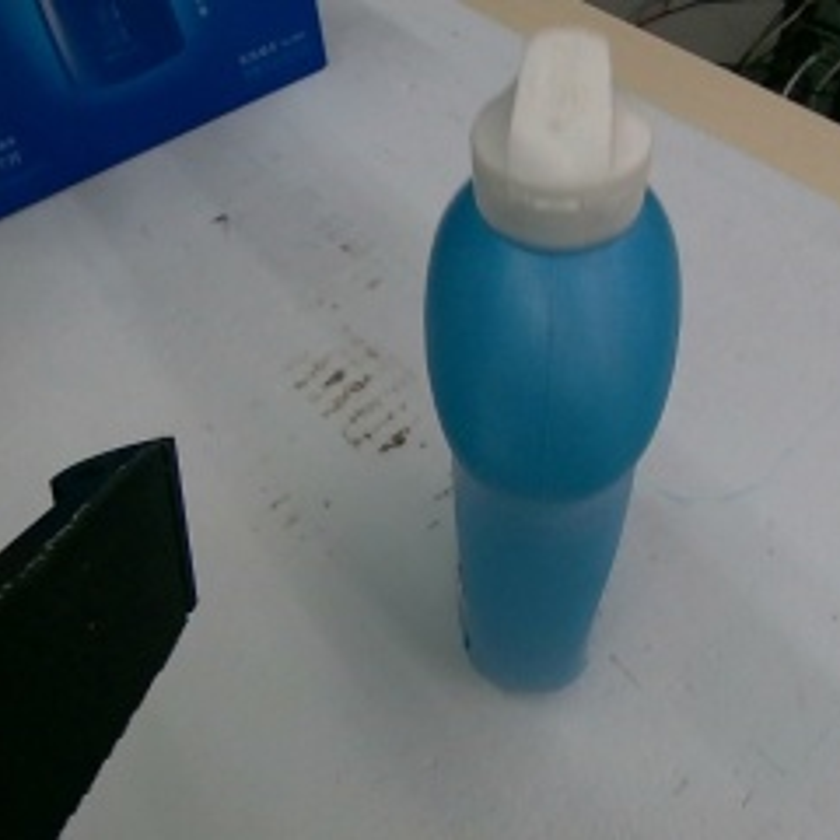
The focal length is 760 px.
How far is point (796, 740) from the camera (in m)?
0.252
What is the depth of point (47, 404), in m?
0.348
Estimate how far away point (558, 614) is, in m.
0.214
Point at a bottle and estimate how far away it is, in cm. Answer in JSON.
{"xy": [554, 271], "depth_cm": 13.8}
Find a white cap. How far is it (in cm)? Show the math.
Location: (558, 141)
Edges: (474, 138), (649, 138)
Size in the image = 649 − 474 = 175 px
Actual size ≈ 3.1 cm
Distance from the camera = focal length × actual size / size in the image = 760 × 3.1 / 175 = 13.5 cm
